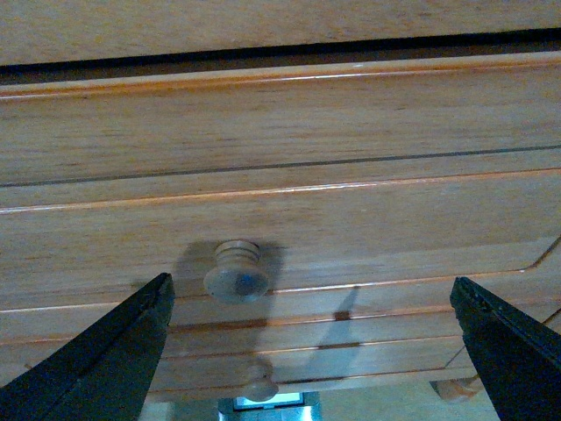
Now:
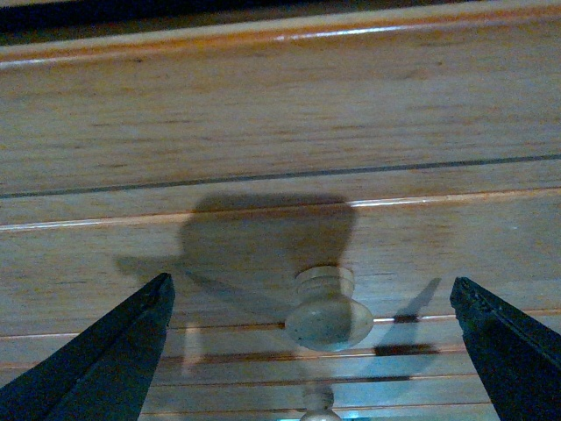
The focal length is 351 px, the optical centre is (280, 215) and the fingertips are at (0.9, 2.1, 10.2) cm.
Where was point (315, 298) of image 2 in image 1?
[224, 262]
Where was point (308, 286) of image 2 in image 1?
[223, 254]
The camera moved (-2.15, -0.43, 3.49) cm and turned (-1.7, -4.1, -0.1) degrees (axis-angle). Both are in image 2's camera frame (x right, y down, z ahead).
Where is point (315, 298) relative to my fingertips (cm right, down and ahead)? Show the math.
In image 1: (224, 262)
Lens distortion: small
Corrected for the turn = (224, 262) rotated by (1.7, 4.1, 0.1) degrees = (250, 251)
Parallax in x = 250 - 315 = -65 px
Pixels from centre = 250 - 280 = -30 px
Depth = (focal length · move right - pixels from centre · move ahead) / parallax = (351 · (-2.15) - (-30) · 3.49) / (-65) = (-754.65 - (-104.7)) / (-65) = -649.95 / (-65) = 10.0 cm
Right of the camera = (x - centre x) · depth / focal length = (315 - 280) · 10.0 / 351 = 1.0 cm
Down from the camera = (y - centre y) · depth / focal length = (298 - 215) · 10.0 / 351 = 2.4 cm
From the fingertips = (right, down, depth) - fingertips = (1.0, 2.4, 10.0) - (0.9, 2.1, 10.2) = (0.1, 0.3, -0.2) cm
Is that point where the fingertips would close? yes
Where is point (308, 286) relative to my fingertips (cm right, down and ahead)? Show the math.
In image 1: (223, 254)
Lens distortion: small
Corrected for the turn = (223, 254) rotated by (1.7, 4.1, 0.1) degrees = (249, 243)
Parallax in x = 249 - 308 = -59 px
Pixels from centre = 249 - 280 = -31 px
Depth = (focal length · move right - pixels from centre · move ahead) / parallax = (351 · (-2.15) - (-31) · 3.49) / (-59) = (-754.65 - (-108.19)) / (-59) = -646.46 / (-59) = 11.0 cm
Right of the camera = (x - centre x) · depth / focal length = (308 - 280) · 11.0 / 351 = 0.9 cm
Down from the camera = (y - centre y) · depth / focal length = (286 - 215) · 11.0 / 351 = 2.2 cm
From the fingertips = (right, down, depth) - fingertips = (0.9, 2.2, 11.0) - (0.9, 2.1, 10.2) = (0.0, 0.1, 0.8) cm
Is that point where the fingertips would close? maybe
